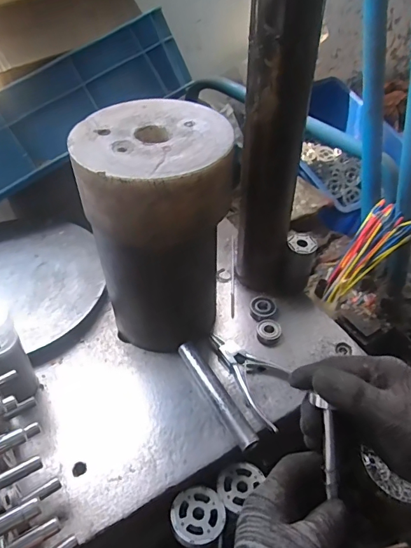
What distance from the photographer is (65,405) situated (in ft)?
1.584

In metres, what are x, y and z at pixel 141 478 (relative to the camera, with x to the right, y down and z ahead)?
(-0.063, 0.200, 0.424)

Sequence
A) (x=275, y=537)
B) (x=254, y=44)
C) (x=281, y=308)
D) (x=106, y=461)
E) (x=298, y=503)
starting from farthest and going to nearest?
(x=281, y=308) → (x=106, y=461) → (x=254, y=44) → (x=298, y=503) → (x=275, y=537)

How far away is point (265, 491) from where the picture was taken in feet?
1.091

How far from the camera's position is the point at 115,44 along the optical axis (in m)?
0.616

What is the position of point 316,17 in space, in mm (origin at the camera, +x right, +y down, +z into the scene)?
(97, -224, 378)

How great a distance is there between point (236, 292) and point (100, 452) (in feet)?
0.869

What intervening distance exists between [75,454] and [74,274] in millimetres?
243

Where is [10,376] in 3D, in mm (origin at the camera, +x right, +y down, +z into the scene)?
(-182, 96, 405)

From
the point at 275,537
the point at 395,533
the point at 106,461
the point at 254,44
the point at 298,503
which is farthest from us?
the point at 395,533

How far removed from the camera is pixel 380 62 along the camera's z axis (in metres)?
0.510

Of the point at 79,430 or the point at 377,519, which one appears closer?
the point at 79,430

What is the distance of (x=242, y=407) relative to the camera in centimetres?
47.6

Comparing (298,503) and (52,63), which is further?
(52,63)

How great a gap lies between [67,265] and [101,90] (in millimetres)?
260

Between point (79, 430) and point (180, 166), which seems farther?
point (79, 430)

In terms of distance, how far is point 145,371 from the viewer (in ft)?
1.664

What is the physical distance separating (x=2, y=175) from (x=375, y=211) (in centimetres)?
53.0

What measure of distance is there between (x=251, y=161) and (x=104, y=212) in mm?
181

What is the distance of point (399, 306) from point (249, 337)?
0.286 metres

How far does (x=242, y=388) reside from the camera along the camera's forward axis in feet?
1.588

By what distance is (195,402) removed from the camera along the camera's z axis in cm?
47.8

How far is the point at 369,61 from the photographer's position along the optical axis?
20.20 inches
